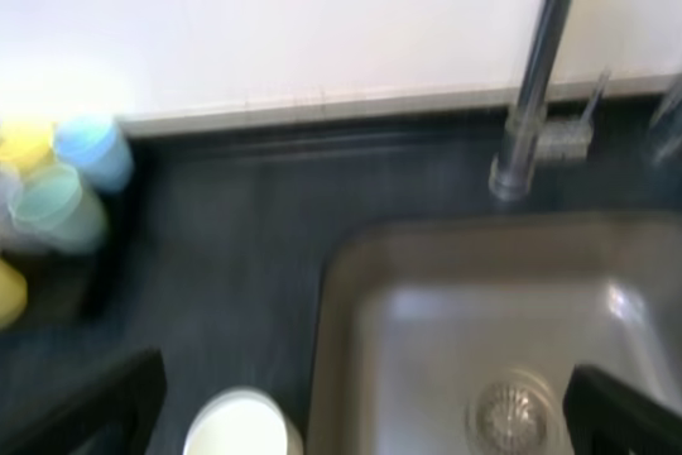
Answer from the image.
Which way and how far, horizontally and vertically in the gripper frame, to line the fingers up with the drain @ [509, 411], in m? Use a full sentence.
The sideways and vertical offset from the gripper's axis to the drain @ [509, 411] is 0.125 m right and 0.236 m down.
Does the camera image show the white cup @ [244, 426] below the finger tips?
Yes.
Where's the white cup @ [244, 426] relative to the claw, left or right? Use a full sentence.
Relative to the end effector, the white cup @ [244, 426] falls on the left.
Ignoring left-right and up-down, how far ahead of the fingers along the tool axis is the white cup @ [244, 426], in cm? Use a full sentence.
Ignoring sideways offset, the white cup @ [244, 426] is ahead of the fingertips along the approach axis by 10.9 cm.
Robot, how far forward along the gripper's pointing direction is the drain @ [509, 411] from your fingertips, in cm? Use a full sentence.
The forward distance from the fingertips along the gripper's pointing direction to the drain @ [509, 411] is 17.8 cm.
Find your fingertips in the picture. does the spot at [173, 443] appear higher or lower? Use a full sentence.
The spot at [173, 443] is lower in the picture.
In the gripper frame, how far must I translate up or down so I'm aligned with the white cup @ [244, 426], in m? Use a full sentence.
The TCP, moving up or down in the gripper's frame to center on the white cup @ [244, 426], needs to go 0.168 m down.
